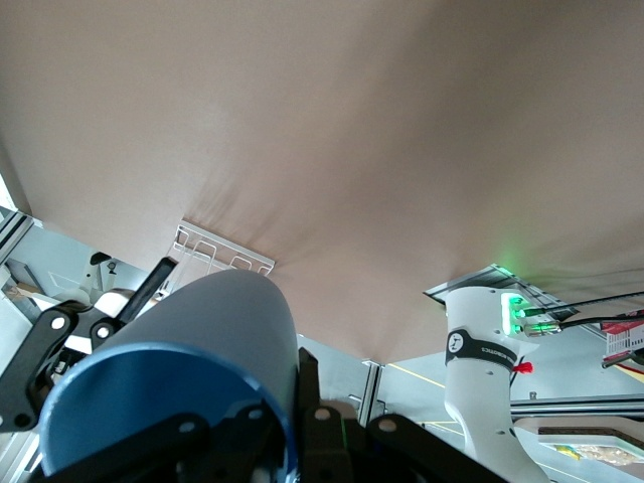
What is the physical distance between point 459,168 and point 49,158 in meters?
0.786

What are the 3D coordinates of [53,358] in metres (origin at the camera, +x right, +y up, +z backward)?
(-0.259, -0.111, -0.369)

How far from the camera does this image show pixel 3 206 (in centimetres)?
102.3

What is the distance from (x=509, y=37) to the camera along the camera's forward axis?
0.373 meters

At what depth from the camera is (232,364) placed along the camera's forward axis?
0.110 m

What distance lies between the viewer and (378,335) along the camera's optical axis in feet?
3.779

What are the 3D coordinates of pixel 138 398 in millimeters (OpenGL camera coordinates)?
(-78, -65, -161)

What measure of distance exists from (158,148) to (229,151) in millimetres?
139

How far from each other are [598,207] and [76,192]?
1002mm

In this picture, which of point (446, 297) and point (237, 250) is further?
point (237, 250)

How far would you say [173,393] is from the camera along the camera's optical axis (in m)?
0.176

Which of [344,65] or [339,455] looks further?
[344,65]

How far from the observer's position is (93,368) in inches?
5.27

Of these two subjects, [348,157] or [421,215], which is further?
[421,215]

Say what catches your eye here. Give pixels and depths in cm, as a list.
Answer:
- cup [192,372]: 18.9 cm

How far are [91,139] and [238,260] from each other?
0.398 metres

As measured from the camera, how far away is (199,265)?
3.340 ft

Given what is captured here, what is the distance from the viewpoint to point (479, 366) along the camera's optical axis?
0.671 meters
